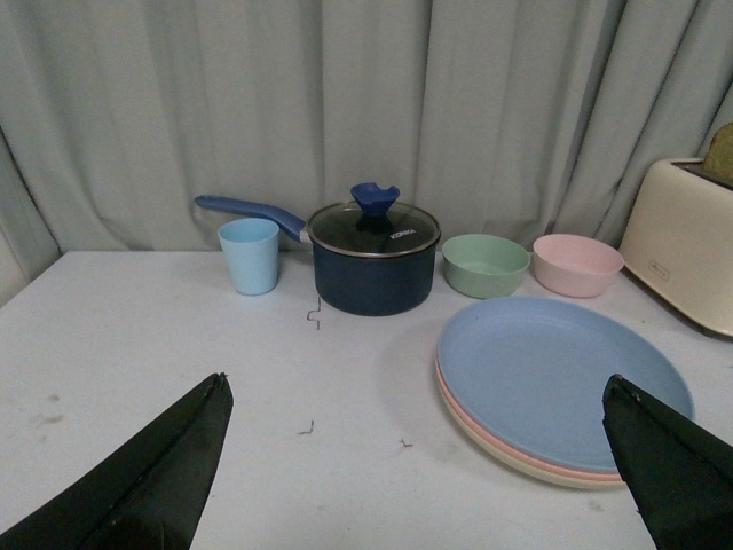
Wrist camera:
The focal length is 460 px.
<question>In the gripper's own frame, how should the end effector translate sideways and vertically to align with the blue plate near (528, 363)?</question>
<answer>Right by 16.3 cm, then down by 24.7 cm</answer>
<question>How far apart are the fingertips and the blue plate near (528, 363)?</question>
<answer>Around 41.9 cm</answer>
